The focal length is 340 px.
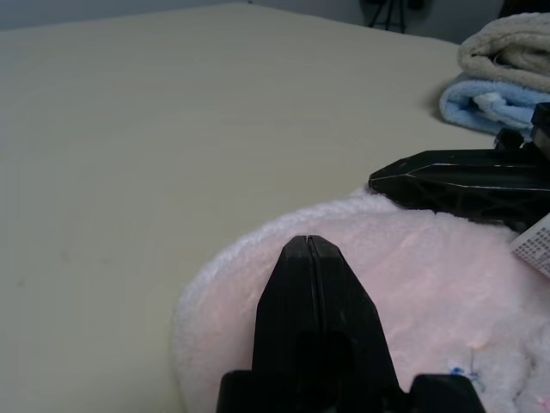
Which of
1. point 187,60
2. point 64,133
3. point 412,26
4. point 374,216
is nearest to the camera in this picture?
point 374,216

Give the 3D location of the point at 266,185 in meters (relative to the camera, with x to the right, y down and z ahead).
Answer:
(-0.006, -0.017, 0.256)

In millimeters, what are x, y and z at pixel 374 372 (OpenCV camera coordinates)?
(19, 31, 65)

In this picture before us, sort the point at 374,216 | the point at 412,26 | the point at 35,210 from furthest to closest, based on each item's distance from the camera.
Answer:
the point at 412,26
the point at 35,210
the point at 374,216

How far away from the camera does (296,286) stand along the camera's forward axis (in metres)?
0.084

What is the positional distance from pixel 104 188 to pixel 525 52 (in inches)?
14.71

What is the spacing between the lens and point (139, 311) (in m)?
0.166

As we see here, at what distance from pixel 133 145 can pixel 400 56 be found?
18.10 inches

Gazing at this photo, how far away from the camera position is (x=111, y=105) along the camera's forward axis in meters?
0.371

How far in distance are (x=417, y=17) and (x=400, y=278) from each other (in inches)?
71.78

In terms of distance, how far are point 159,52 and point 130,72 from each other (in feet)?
0.356

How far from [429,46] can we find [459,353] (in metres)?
0.636

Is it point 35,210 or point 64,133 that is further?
point 64,133

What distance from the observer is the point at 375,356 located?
0.223 ft

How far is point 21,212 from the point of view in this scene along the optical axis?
0.224 metres

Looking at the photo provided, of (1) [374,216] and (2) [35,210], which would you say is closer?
(1) [374,216]

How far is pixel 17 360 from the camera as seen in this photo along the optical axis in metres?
0.146

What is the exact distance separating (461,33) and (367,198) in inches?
69.30

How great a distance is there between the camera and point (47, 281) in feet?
0.589

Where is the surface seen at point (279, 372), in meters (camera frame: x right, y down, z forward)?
(0.001, 0.032, 0.066)

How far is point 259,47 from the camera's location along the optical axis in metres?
0.578

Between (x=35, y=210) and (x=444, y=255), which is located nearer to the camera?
(x=444, y=255)

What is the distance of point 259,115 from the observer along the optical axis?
0.356 metres
